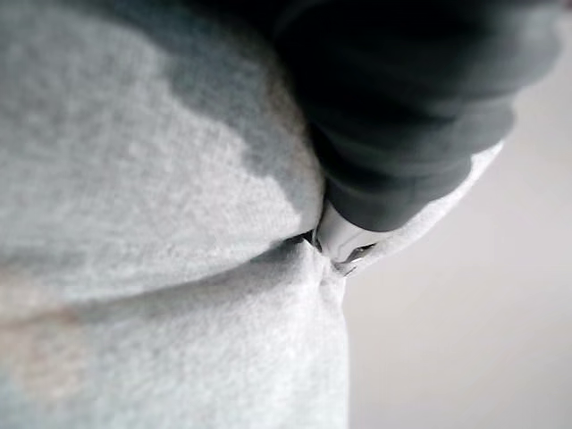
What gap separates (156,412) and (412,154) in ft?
0.277

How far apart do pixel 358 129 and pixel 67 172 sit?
0.191 ft

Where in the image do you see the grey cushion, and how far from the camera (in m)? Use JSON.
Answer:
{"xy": [152, 232], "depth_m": 0.063}

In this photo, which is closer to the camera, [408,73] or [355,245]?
[408,73]

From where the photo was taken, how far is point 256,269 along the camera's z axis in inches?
2.92

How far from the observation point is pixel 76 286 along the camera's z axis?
5.9 centimetres

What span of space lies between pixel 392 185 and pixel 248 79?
0.043 metres

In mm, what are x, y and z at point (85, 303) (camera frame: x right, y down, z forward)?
(-47, 19, 61)

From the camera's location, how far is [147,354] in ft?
0.216

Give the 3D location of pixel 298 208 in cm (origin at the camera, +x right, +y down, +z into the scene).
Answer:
(0.2, -0.3, 7.2)

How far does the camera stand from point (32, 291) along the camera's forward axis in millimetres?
55

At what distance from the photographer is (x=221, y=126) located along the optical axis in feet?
0.206

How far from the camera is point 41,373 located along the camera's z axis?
53 mm

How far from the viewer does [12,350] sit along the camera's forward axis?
0.051m

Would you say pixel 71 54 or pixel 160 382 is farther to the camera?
pixel 160 382

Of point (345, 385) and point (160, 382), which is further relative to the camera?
point (345, 385)

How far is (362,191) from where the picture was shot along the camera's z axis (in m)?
0.069

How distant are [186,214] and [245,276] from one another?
2.2 cm
